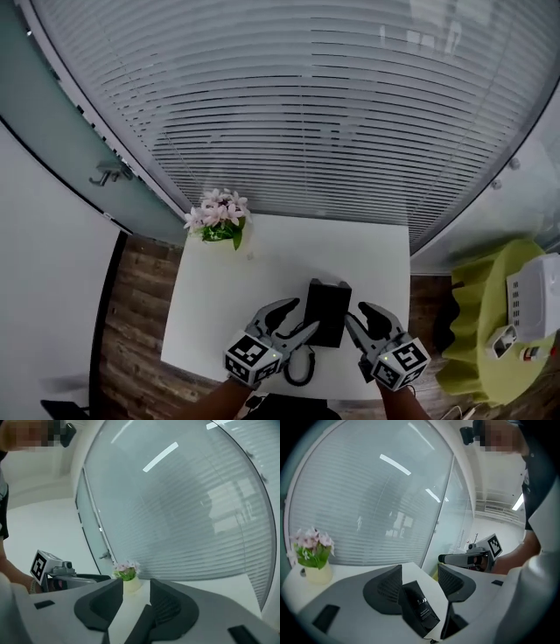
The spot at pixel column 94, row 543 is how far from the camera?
43.4 inches
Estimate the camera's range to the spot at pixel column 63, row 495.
52.4 inches
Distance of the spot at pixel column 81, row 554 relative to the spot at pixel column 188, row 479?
69.9 inches
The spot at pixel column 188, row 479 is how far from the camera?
11.6 inches
